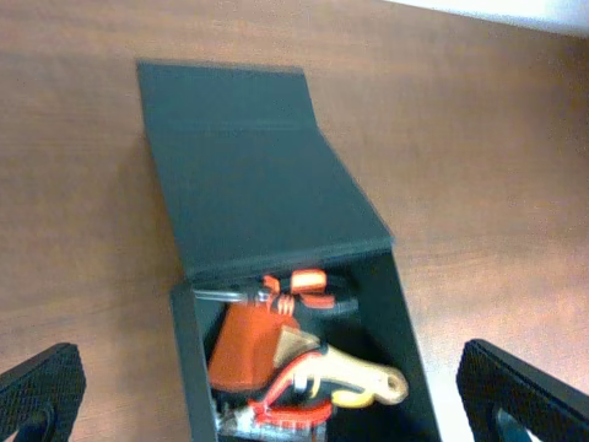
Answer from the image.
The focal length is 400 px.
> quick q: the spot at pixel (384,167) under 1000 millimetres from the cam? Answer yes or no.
yes
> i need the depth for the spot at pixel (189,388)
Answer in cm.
approximately 33.2 centimetres
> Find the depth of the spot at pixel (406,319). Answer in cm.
approximately 37.2 centimetres
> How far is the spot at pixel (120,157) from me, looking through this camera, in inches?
approximately 14.8 inches
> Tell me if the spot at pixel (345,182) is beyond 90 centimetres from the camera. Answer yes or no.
no
